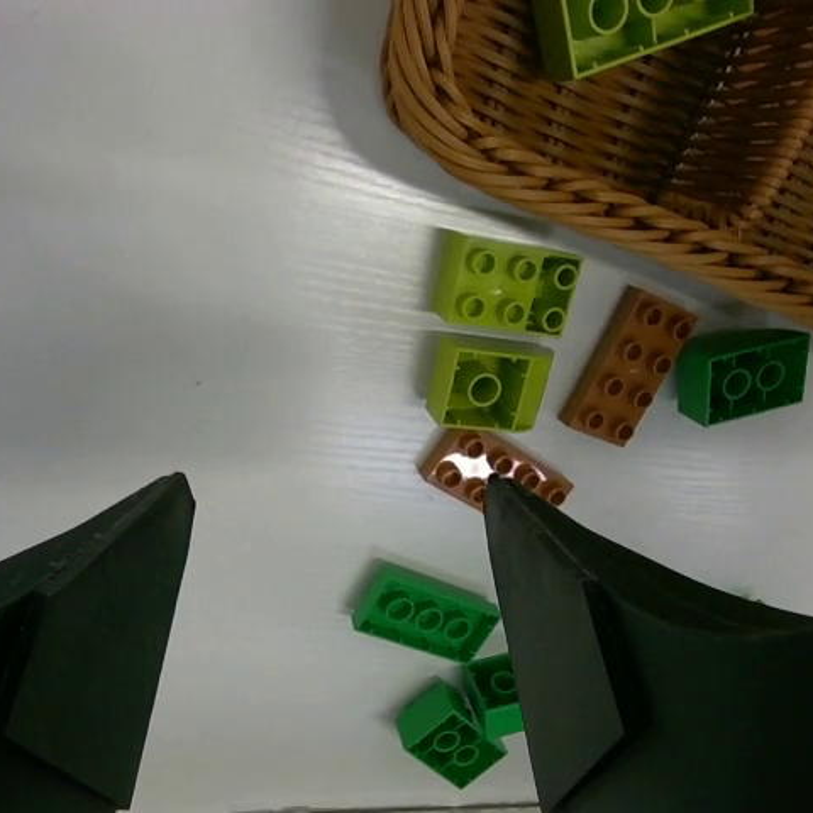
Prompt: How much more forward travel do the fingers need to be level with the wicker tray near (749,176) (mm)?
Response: 105 mm

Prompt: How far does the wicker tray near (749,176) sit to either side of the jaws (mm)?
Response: right by 128 mm

